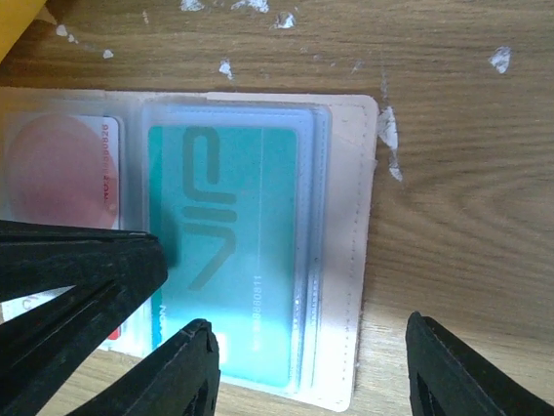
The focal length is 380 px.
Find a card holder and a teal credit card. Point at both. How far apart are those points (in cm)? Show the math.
Card holder: pixel (252, 185), depth ~ 13.0 cm
Teal credit card: pixel (223, 187), depth ~ 13.3 cm
Gap across the image ~ 1.0 cm
Depth gap = 13.3 - 13.0 = 0.3 cm
Total distance = sqrt(gap across the image**2 + depth gap**2) = sqrt(1.0**2 + 0.3**2) = 1.0 cm
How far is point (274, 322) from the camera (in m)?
0.135
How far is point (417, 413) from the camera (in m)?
0.092
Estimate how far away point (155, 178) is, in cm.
14.1
